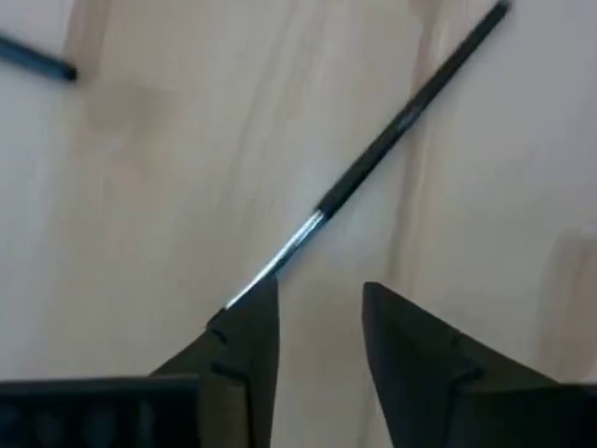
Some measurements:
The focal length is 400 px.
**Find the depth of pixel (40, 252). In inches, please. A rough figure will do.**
Close to 5 inches.

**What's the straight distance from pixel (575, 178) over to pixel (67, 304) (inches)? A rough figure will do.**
Around 7 inches.

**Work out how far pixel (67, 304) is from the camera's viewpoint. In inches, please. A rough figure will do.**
Looks like 5 inches.

